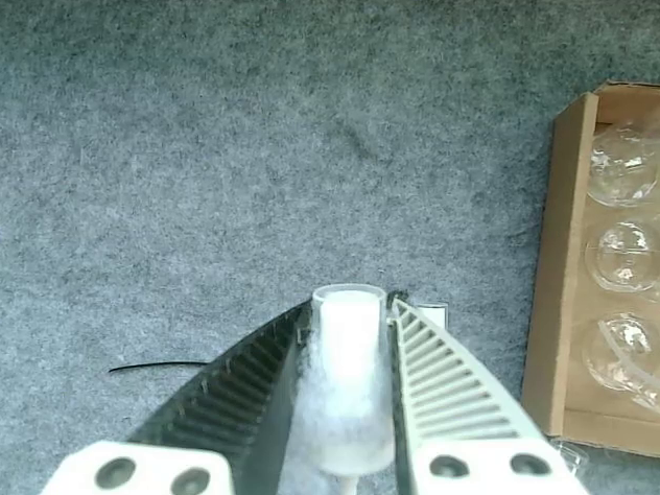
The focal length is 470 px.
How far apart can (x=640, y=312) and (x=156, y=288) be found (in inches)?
10.00

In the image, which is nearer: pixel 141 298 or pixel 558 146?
pixel 558 146

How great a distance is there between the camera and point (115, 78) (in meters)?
0.262

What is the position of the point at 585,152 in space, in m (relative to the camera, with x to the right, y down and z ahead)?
(0.109, -0.040, 0.203)

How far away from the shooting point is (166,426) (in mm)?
85

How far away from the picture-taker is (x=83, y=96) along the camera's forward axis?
0.864ft

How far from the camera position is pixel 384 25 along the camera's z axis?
0.814 feet

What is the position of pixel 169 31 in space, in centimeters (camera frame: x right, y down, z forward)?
(-8.7, -11.8, 25.8)

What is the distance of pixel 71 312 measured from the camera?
267 mm

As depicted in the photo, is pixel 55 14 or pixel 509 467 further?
pixel 55 14

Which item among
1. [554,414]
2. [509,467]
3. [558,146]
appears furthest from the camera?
[558,146]

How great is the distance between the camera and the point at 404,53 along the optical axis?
0.248 m

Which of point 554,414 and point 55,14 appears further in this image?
point 55,14

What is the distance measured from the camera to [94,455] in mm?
75

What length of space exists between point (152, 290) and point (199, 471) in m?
0.205

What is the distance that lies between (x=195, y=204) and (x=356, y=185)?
0.089 meters

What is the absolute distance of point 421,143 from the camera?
0.814ft

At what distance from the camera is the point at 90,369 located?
0.267 metres

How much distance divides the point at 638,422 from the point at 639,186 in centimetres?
11.7

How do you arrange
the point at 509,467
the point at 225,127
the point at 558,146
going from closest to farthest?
the point at 509,467, the point at 558,146, the point at 225,127

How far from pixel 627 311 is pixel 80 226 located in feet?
0.964

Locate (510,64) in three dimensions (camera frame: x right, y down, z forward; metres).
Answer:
(0.092, -0.094, 0.243)
